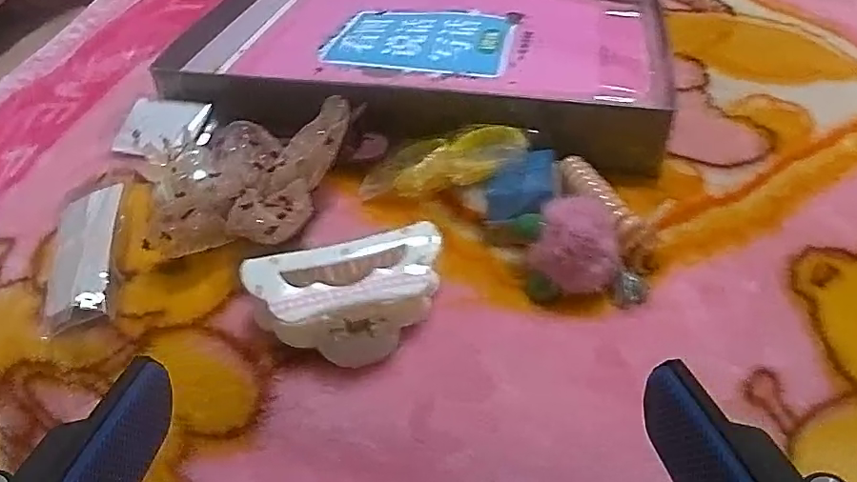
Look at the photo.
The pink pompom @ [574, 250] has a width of 1.4 inches.
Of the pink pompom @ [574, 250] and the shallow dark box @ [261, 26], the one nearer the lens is the pink pompom.
